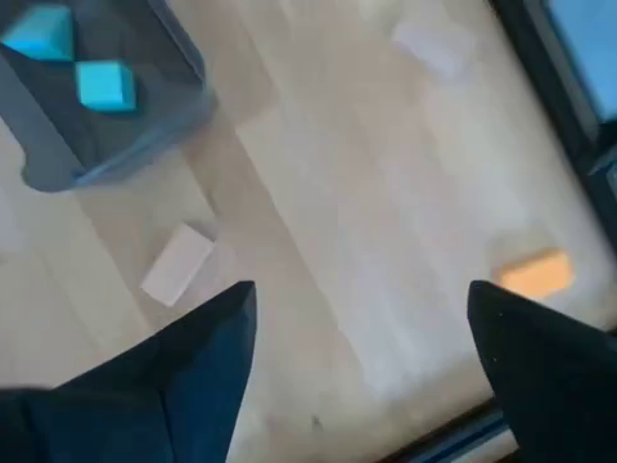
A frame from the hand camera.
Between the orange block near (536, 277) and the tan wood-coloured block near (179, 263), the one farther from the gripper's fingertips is the orange block.
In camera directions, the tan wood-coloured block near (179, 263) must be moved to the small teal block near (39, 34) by 3.7 in to the left, 6.7 in up and 1.2 in back.
